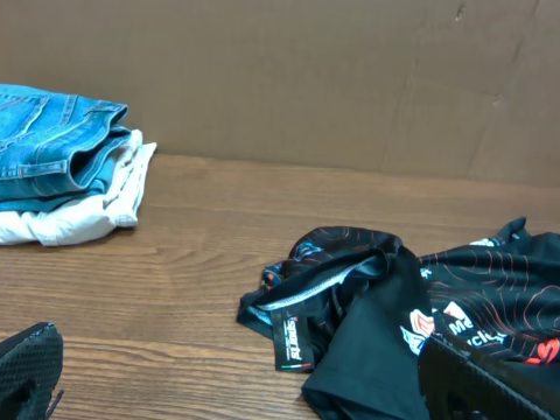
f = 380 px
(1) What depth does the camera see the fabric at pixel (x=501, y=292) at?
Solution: 349 millimeters
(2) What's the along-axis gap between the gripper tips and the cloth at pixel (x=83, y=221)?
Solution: 262 millimeters
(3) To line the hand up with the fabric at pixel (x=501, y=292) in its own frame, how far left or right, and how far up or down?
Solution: right 239 millimeters, then down 149 millimeters
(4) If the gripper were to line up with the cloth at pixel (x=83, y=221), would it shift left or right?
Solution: left
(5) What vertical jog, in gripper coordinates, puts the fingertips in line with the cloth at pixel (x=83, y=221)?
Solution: down 102 millimeters
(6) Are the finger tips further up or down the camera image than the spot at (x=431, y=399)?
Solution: up
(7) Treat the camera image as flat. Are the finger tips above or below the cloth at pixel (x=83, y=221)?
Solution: below
